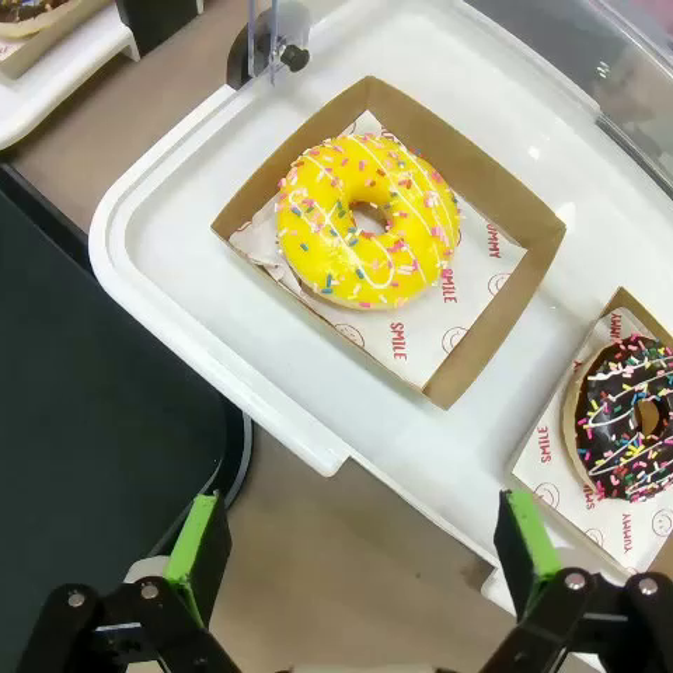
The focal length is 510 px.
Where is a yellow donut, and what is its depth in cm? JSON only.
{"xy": [359, 269], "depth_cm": 23.4}
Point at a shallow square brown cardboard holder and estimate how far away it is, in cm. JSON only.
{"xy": [471, 171], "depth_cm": 27.0}
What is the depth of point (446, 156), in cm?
27.0
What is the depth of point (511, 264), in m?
0.280
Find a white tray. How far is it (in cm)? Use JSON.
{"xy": [328, 405], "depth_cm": 25.4}
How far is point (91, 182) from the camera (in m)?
0.261
